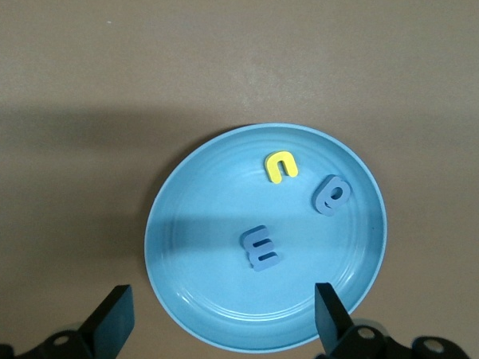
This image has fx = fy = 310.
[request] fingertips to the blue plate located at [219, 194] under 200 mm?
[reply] Yes.
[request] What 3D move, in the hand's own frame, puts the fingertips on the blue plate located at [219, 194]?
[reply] Left: 9 mm, then up: 34 mm, then forward: 92 mm.
